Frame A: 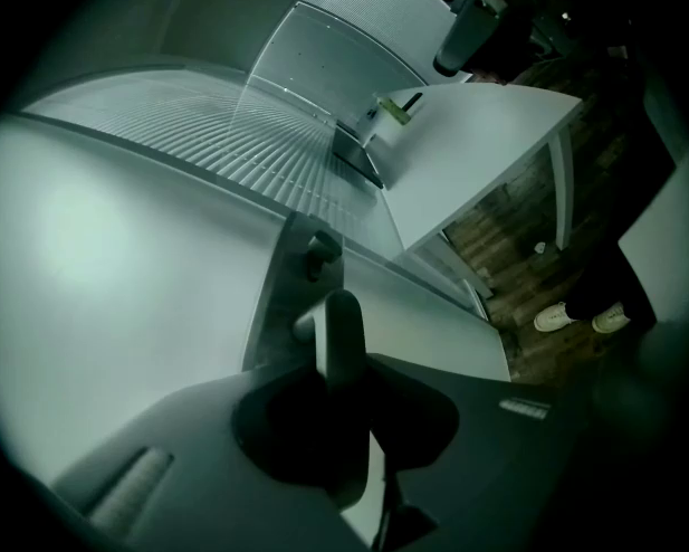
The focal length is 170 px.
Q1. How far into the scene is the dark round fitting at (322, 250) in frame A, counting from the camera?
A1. 14.0 centimeters

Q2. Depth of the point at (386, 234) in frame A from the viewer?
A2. 45.5 centimeters

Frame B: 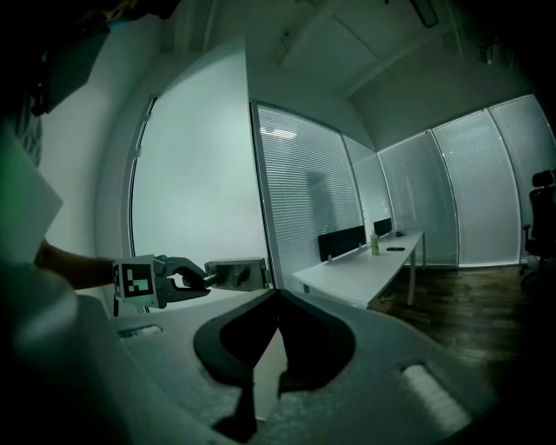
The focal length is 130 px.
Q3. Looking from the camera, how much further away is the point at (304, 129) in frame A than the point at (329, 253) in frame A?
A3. 49.6 centimeters

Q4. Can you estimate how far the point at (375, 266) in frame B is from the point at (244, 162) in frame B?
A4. 116.2 centimeters

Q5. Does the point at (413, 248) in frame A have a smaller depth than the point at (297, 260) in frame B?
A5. yes

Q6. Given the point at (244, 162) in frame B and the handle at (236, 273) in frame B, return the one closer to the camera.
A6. the handle at (236, 273) in frame B

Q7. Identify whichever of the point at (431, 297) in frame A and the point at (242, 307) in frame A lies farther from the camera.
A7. the point at (431, 297) in frame A

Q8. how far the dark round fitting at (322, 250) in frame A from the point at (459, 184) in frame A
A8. 39.4 centimeters

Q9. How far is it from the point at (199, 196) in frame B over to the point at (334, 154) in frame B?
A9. 146.5 centimeters

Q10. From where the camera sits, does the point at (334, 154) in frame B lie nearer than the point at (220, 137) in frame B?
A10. no

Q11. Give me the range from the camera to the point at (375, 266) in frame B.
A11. 73.4 centimeters

